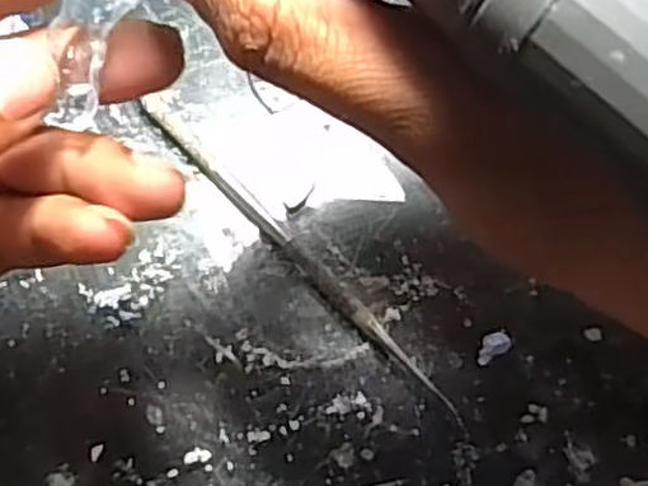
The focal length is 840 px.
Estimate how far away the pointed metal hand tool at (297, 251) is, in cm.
25.2
